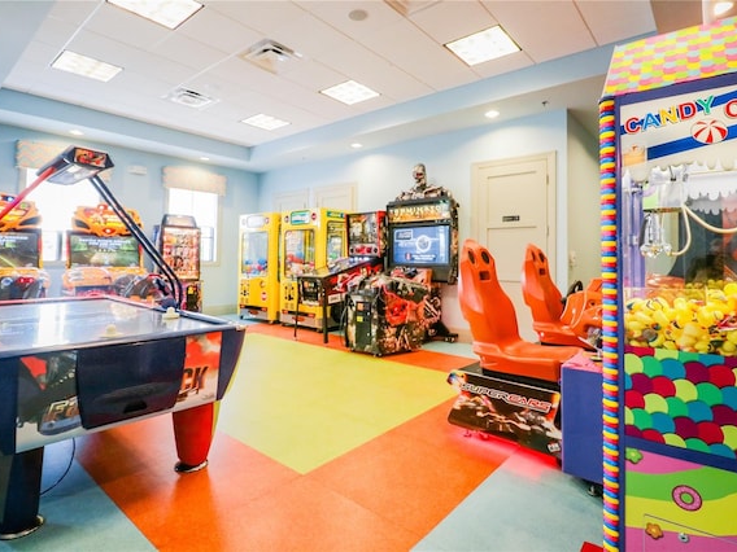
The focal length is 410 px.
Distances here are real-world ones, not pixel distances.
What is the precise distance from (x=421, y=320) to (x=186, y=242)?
177 inches

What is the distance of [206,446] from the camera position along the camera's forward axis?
215 centimetres

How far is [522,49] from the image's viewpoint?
4.46m

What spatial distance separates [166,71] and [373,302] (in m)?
3.79

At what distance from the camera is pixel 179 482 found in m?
1.99

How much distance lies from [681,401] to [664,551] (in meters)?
0.39

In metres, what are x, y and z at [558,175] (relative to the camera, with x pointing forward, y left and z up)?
(5.25, -2.40, 1.27)

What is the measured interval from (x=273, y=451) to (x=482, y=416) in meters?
1.27

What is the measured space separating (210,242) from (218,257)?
35 centimetres

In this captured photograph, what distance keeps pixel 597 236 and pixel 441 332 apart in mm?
3038

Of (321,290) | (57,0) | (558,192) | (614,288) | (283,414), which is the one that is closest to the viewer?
(614,288)

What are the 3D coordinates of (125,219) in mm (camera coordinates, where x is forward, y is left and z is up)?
(2388, 1461, 338)

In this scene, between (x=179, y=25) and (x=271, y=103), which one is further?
(x=271, y=103)

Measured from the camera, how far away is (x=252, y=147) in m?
8.16

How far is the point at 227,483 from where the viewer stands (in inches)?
78.2

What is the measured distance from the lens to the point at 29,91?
5.47m

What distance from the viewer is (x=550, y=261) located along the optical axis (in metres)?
5.28

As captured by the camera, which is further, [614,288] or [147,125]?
[147,125]

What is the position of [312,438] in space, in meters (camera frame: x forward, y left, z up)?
(2.53, 0.36, -1.02)

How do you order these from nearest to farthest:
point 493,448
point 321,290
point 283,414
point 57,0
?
point 493,448
point 283,414
point 57,0
point 321,290

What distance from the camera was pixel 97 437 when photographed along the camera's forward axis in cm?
250

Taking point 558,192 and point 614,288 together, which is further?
point 558,192

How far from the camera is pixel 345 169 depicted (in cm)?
753
